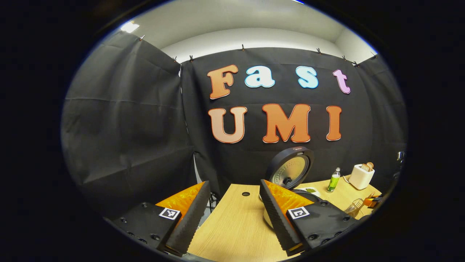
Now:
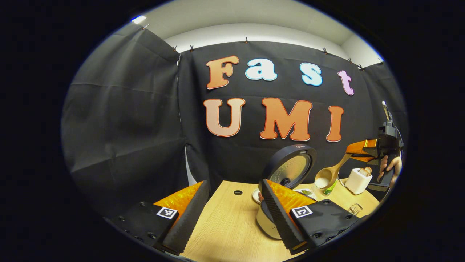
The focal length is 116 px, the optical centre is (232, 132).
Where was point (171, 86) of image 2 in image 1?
[176, 98]
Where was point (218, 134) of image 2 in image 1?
[224, 141]
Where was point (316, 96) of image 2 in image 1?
[313, 98]
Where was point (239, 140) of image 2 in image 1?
[244, 145]
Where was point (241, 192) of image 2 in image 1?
[248, 193]
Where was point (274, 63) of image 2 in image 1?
[271, 69]
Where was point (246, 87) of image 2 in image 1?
[247, 95]
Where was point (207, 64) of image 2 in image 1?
[208, 74]
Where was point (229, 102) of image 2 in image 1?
[231, 110]
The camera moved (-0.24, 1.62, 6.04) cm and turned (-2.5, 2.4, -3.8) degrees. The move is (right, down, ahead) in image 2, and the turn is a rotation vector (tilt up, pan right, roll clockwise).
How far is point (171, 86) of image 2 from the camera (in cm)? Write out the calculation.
In image 1: (176, 98)
Lens distortion: too large to triangulate
Estimated depth ≈ 79.1 cm
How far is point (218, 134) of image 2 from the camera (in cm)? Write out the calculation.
In image 1: (224, 141)
Lens distortion: small
Corrected for the turn = (224, 141) rotated by (2.5, -2.4, 3.8) degrees = (219, 135)
Shift in x = 219 - 218 = 1 px, too small to triangulate
Estimated depth ≈ 87.1 cm
